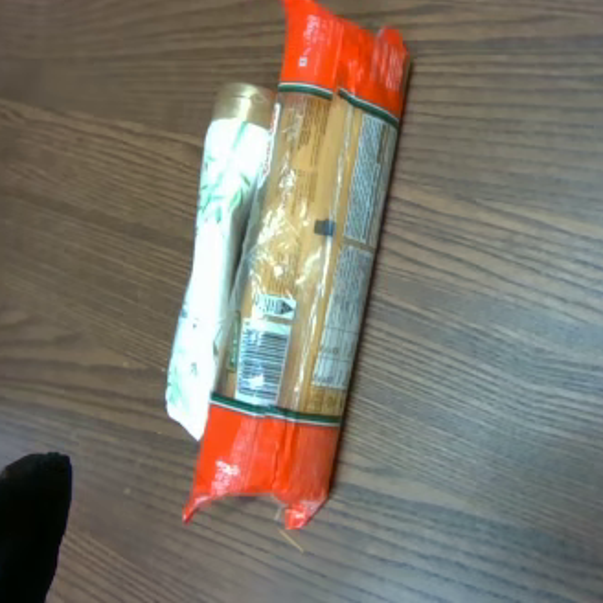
Operator: I want to know the distance between the gripper fingertips and the white label near <348, 296>.
Robot: 25.0 cm
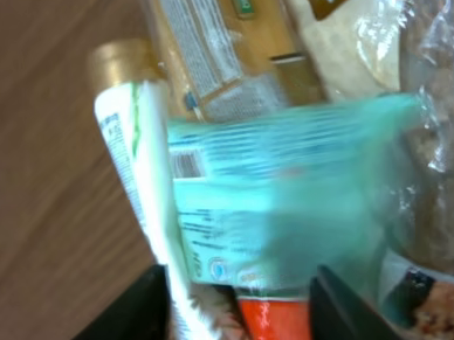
Operator: I want to know the distance between the gripper fingertips and the teal packet.
Robot: 6.7 cm
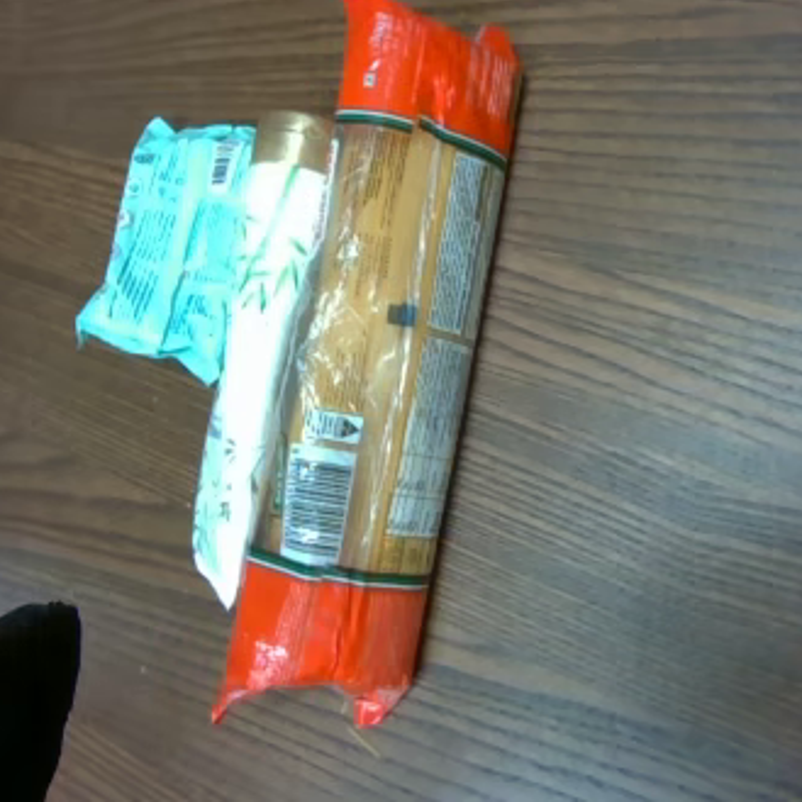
Operator: I want to know the distance between the gripper fingertips and the barcode near <318, 496>.
Robot: 21.7 cm
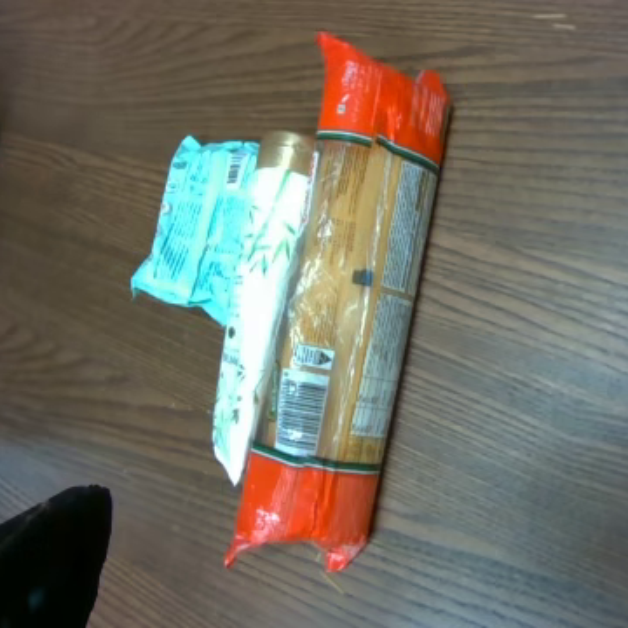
Operator: I want to know the distance between the gripper fingertips and the teal packet.
Robot: 32.2 cm
